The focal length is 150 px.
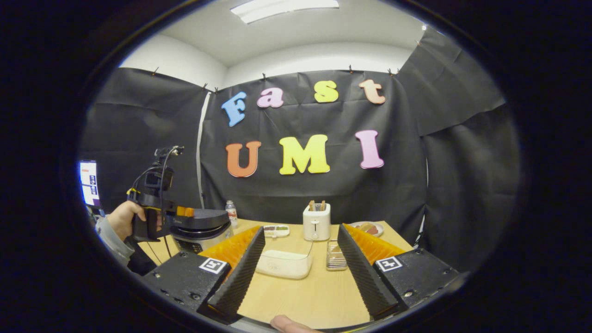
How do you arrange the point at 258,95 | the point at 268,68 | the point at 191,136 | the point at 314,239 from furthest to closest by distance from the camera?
1. the point at 268,68
2. the point at 258,95
3. the point at 191,136
4. the point at 314,239

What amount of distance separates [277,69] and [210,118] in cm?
97.9

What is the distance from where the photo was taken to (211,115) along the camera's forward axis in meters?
1.21

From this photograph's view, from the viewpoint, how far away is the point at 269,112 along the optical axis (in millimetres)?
1126

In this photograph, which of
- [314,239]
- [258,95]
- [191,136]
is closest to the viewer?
[314,239]

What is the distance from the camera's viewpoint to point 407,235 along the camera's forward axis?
0.84 m

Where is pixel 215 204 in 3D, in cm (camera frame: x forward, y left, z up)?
(109.4, 70.0, -33.1)

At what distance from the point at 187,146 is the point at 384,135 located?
151.6 cm

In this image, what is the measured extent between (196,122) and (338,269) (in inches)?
55.50

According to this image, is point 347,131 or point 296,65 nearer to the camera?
point 347,131

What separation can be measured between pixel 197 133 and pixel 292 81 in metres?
0.97

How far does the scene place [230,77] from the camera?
1.50 meters

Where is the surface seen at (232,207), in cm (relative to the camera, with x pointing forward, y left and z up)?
(80.3, 39.1, -25.5)

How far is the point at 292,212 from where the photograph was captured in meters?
1.03

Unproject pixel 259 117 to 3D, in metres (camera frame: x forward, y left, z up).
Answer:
(1.138, 0.320, 0.489)

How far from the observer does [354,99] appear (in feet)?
3.32

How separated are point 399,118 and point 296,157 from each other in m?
0.90

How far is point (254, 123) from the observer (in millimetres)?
1140

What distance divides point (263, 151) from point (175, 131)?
84.1cm

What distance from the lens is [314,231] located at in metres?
0.64

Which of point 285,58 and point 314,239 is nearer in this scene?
point 314,239

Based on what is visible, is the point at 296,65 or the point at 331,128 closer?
the point at 331,128

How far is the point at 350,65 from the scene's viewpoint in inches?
41.25
